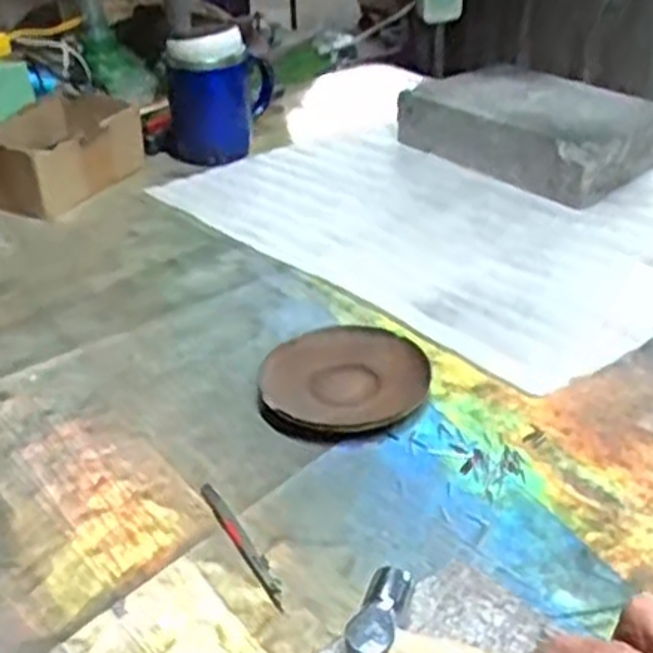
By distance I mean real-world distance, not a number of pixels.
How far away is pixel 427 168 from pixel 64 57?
0.564 metres

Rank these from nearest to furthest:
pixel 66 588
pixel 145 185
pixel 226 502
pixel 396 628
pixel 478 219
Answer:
1. pixel 396 628
2. pixel 66 588
3. pixel 226 502
4. pixel 478 219
5. pixel 145 185

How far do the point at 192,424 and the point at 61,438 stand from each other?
0.087 metres

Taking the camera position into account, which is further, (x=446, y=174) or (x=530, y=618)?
(x=446, y=174)

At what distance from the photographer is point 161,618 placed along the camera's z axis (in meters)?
0.462

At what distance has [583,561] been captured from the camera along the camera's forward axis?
50.0cm

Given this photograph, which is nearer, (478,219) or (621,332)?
(621,332)

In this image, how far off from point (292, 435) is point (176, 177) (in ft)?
1.549

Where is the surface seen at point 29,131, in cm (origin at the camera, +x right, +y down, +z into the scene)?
(-31.5, -20.6, 97.0)

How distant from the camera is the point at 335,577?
49.4 cm

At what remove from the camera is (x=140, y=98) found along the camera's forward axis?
1234 millimetres

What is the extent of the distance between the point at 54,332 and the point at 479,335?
33.8cm

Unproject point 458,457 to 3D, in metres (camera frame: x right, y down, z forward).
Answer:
(0.083, 0.082, 0.576)

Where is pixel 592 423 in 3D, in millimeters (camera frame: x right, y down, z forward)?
(174, 64, 608)

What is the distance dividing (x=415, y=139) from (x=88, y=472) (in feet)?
1.931

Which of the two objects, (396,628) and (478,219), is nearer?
(396,628)

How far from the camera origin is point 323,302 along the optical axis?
2.437 ft

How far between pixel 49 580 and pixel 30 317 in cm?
31.1

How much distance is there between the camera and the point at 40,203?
0.890 m

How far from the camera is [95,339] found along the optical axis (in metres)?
0.732

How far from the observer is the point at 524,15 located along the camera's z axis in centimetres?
174.4

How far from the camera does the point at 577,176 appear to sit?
0.866 metres

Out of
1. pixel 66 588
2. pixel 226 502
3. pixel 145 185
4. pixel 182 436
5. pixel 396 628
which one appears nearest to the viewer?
pixel 396 628
